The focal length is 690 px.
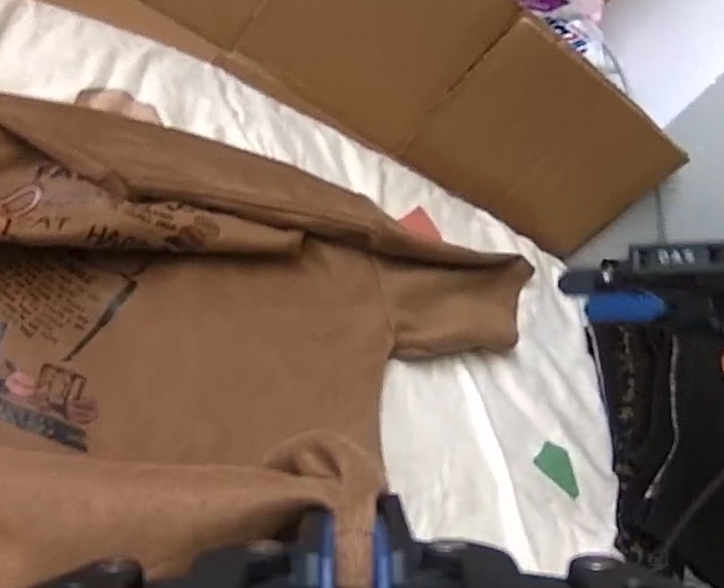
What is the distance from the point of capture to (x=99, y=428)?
0.319 meters

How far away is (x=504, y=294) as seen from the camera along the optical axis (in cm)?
61.1

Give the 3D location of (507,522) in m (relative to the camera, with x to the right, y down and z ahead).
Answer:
(0.107, 0.165, 0.467)

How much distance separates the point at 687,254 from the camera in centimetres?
34.9

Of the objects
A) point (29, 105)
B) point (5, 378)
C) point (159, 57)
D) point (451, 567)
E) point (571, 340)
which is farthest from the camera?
point (571, 340)

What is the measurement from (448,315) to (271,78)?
1.034 ft

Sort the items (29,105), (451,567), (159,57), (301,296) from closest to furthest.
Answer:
(451,567), (29,105), (301,296), (159,57)

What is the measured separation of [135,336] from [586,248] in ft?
1.874

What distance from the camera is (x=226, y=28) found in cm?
65.2

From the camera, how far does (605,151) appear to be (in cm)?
66.4

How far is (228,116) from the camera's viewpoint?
55.4 centimetres

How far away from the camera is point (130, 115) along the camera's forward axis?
0.478 metres

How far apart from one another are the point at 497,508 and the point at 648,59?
0.561 m

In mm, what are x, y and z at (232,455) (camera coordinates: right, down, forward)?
(-71, 87, 358)

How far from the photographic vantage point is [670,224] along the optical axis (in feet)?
2.481

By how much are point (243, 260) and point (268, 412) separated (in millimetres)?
113

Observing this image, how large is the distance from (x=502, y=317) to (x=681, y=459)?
0.204 meters

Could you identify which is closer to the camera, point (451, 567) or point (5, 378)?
point (451, 567)

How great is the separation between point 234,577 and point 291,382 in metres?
0.327

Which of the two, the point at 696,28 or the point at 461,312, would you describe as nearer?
the point at 461,312

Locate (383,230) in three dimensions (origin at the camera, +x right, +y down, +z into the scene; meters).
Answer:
(0.017, -0.049, 0.522)

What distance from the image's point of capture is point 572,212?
72.3 centimetres

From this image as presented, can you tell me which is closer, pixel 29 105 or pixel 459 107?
pixel 29 105
